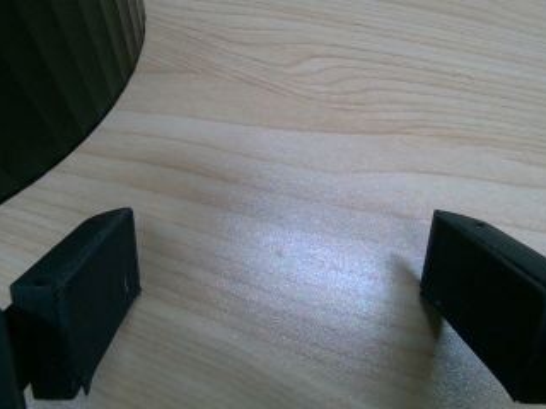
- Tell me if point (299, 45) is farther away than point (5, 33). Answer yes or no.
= Yes.
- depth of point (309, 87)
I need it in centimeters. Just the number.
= 13.8
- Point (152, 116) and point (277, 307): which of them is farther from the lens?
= point (152, 116)
